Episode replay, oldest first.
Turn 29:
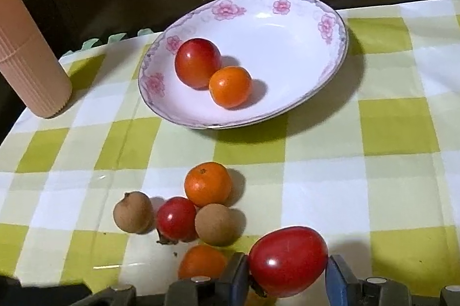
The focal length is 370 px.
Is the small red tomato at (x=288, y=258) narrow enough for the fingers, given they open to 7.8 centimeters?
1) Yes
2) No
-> 1)
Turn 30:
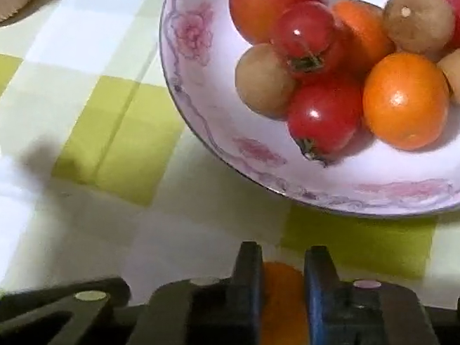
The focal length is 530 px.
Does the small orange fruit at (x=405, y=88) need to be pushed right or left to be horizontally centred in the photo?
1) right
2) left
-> 2)
